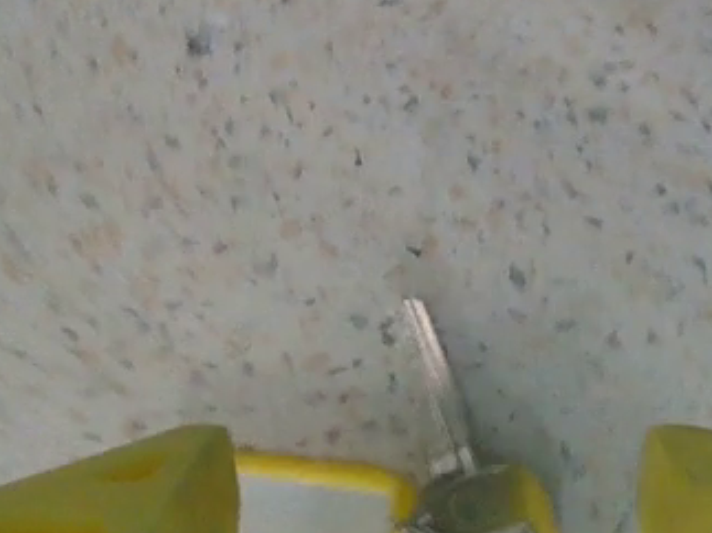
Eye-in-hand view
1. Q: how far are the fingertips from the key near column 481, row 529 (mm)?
Distance from the claw tips to the key near column 481, row 529 is estimated at 66 millimetres.
